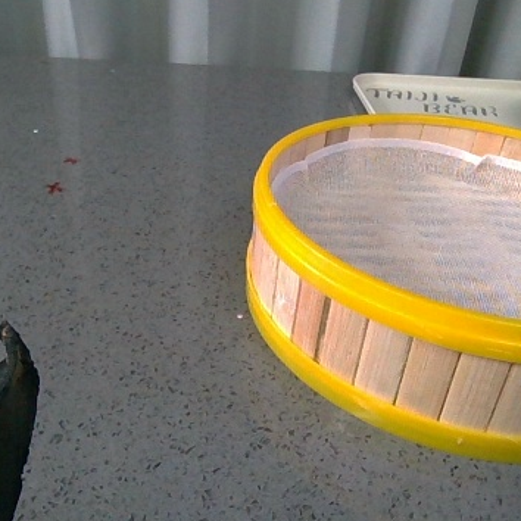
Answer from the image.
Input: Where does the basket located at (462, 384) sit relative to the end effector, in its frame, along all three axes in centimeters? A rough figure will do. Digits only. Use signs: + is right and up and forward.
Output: [8, -8, 8]
